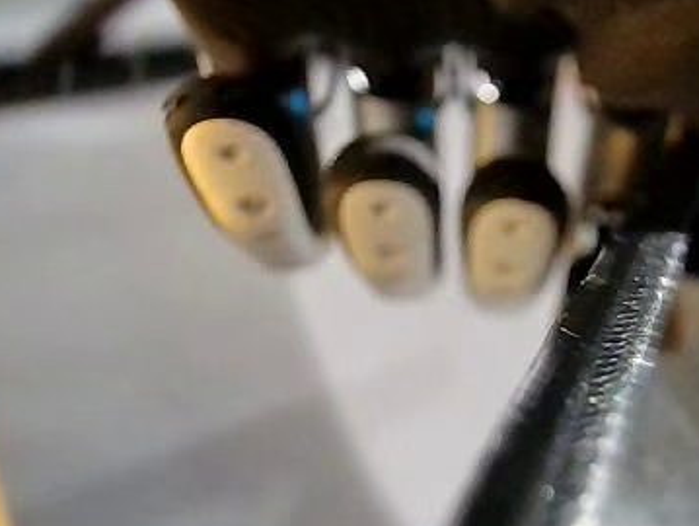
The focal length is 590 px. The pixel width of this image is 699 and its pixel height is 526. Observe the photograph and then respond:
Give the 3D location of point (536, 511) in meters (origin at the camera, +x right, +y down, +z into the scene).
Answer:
(0.013, 0.017, 0.038)

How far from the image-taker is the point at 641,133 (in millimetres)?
80

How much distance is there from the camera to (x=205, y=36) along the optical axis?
0.080 m

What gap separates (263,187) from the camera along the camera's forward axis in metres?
0.095

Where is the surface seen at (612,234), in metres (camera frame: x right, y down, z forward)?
(0.042, -0.005, 0.092)

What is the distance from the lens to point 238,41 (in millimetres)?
80

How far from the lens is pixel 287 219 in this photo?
0.325 feet

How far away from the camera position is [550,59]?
7.3 cm

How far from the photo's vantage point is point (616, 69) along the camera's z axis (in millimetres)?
61

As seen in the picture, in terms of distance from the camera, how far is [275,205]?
0.097 m

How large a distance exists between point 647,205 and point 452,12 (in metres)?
0.043

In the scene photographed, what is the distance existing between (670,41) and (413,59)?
3.1cm

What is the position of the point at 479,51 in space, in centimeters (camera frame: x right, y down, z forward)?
(1.6, -2.5, 7.4)

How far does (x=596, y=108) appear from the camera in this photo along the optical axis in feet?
0.253
